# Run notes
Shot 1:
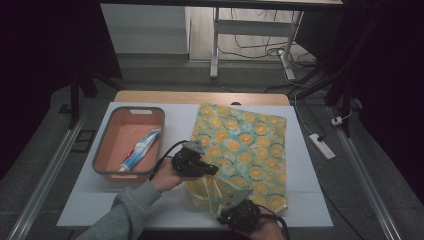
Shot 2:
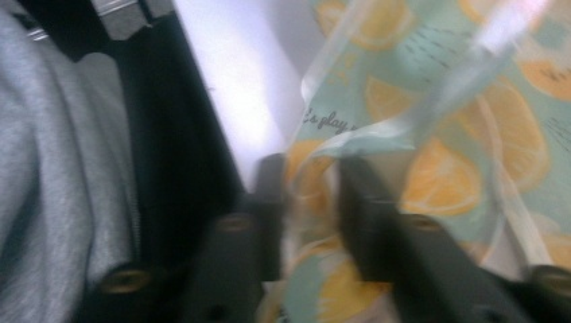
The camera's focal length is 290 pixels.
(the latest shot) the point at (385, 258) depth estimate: 3 inches
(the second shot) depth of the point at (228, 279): 2 inches
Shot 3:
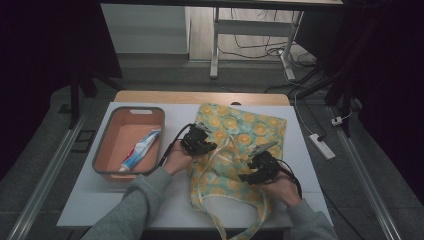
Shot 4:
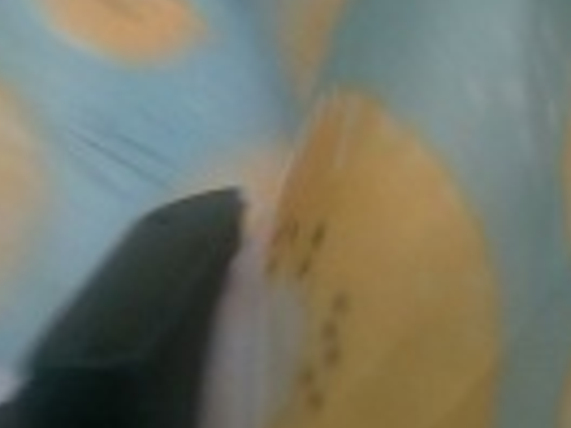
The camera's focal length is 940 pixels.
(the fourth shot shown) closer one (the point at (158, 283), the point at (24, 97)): the point at (158, 283)
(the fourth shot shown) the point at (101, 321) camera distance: 3 inches
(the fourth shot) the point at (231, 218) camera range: 4 inches
